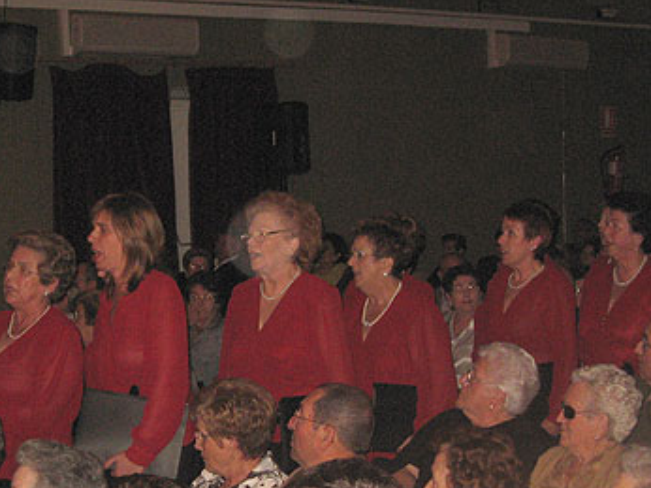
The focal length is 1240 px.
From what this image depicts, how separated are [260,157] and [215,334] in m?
3.52

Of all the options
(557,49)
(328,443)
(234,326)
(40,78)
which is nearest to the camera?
(328,443)

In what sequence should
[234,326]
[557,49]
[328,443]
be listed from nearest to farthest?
[328,443]
[234,326]
[557,49]

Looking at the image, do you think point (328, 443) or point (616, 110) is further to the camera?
point (616, 110)

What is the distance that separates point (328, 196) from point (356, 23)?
144 centimetres

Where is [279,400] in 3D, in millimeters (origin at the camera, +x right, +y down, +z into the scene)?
(-149, 503, 3961)

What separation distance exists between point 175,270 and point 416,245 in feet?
16.1

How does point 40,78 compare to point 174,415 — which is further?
point 40,78

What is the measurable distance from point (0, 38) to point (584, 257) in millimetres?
4587

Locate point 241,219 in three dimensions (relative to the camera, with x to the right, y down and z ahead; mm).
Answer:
(-635, -184, 9407)

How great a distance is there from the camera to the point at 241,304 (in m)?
4.12

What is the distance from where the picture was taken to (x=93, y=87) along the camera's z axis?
923 centimetres

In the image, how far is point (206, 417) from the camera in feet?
10.7

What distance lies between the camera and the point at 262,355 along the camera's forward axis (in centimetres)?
399

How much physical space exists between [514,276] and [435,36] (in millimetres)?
6221

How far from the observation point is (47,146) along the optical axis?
909 centimetres

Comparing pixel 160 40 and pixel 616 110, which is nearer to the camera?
pixel 160 40

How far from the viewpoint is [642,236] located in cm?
464

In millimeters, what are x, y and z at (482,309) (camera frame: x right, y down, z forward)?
(610, 256, 4791)

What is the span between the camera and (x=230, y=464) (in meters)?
3.27

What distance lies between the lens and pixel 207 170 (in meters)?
9.74

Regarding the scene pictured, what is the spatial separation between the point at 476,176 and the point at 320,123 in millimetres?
1608

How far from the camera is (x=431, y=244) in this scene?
10728mm
